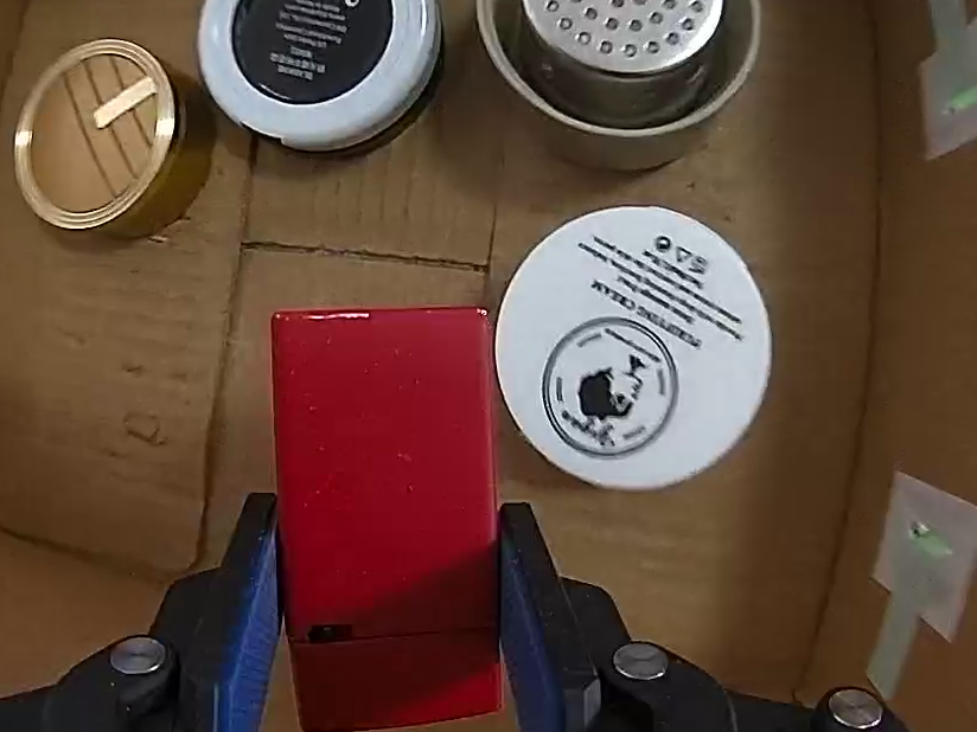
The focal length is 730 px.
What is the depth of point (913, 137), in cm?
15.8
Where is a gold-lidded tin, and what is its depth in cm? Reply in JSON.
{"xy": [97, 137], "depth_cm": 20.9}
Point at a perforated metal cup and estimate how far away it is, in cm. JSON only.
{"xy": [619, 43], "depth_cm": 14.5}
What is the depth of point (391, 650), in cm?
10.7
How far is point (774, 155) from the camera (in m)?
0.188
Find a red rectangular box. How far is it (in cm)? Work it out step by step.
Pixel: (384, 475)
Endpoints: (279, 523), (498, 515)
Span in the image = √((498 − 279)² + (523 − 515)²) = 219 px
True span ≈ 3.3 cm
Depth = focal length × true span / span in the image = 730 × 3.3 / 219 = 11.0 cm
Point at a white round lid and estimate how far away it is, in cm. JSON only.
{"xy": [633, 363], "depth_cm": 16.2}
